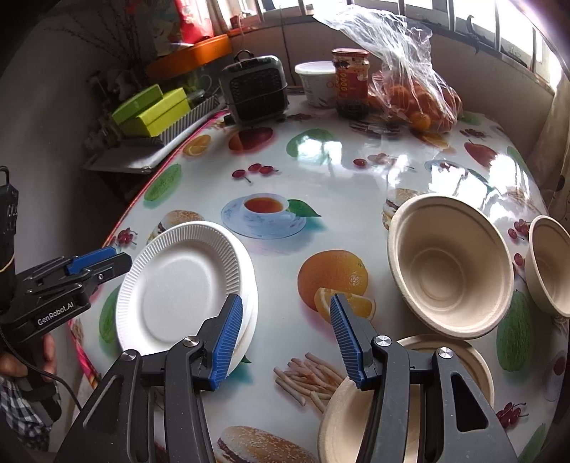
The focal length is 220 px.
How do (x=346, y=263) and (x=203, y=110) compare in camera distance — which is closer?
(x=346, y=263)

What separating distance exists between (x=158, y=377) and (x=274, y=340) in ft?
0.42

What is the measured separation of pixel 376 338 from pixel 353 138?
32.0 cm

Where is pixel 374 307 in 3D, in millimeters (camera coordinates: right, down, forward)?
(79, 58, 175)

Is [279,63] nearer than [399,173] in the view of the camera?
No

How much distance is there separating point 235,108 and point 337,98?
193 millimetres

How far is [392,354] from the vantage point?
6.6 centimetres

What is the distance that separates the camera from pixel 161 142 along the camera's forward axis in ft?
1.47

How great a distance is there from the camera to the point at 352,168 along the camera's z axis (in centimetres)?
27.3

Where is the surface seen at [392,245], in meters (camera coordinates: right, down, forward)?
(0.079, 0.003, 0.148)

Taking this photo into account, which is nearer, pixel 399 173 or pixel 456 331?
pixel 456 331

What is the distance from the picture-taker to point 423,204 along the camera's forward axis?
168 mm

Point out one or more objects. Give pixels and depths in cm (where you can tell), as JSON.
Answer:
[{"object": "smaller beige bowl", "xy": [552, 264]}, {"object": "large beige bowl", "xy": [452, 264], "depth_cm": 17.1}]

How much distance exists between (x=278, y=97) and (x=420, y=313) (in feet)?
1.35

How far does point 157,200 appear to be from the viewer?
1.056 feet

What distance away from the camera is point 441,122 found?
272 mm

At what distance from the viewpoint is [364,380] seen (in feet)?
0.21

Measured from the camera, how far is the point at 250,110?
361mm
